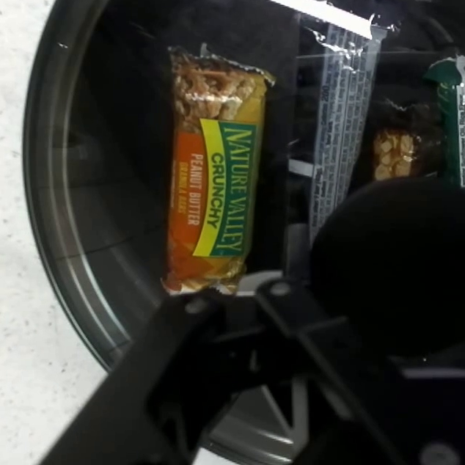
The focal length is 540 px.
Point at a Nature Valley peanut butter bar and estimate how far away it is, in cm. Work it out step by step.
Position in the image: (218, 88)
Opposite edges: (172, 170), (256, 173)
Size in the image = sqrt((256 - 172)**2 + (173 - 170)**2) = 84 px
True size ~ 3.8 cm
Distance from the camera = focal length * true size / size in the image = 540 * 3.8 / 84 = 24.4 cm
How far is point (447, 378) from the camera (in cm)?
9.2
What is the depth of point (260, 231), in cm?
27.8
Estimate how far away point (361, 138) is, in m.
0.24
